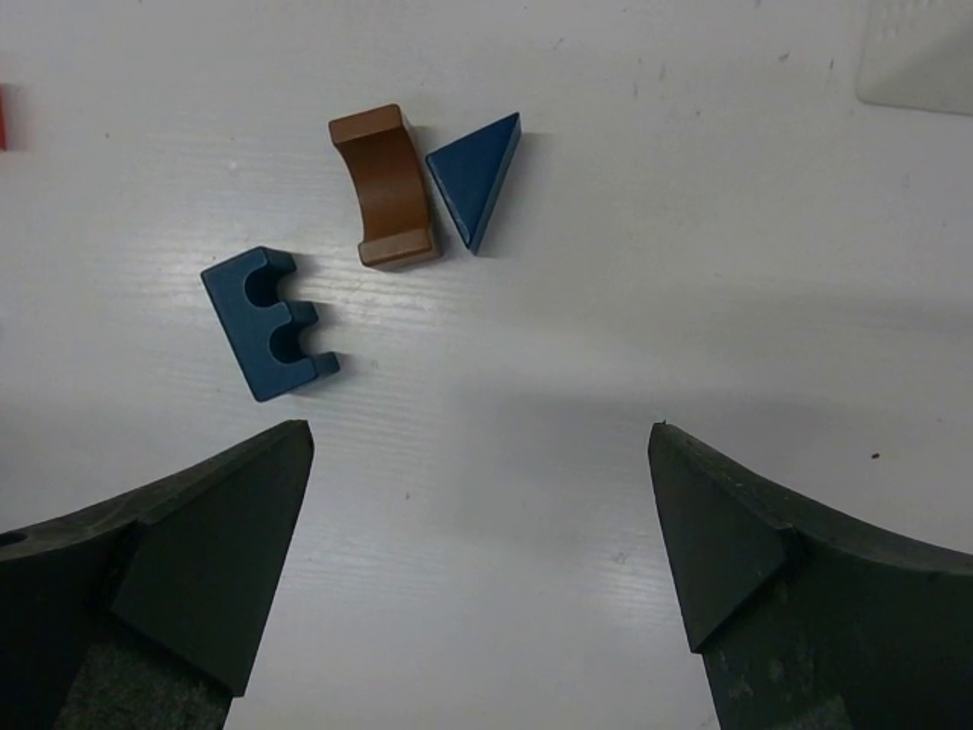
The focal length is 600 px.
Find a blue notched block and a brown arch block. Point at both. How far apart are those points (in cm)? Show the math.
Blue notched block: at (262, 326), depth: about 24.2 cm
Brown arch block: at (373, 140), depth: about 23.8 cm
Gap in the image plane: about 8.7 cm
Depth gap = 24.2 - 23.8 = 0.4 cm
Distance = sqrt(gap in the image plane^2 + depth gap^2) = sqrt(8.7^2 + 0.4^2) = 8.7 cm
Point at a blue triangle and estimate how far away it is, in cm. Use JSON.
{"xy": [467, 168], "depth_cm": 23.2}
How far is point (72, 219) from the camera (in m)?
0.272
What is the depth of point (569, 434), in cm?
26.8
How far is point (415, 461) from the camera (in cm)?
27.3
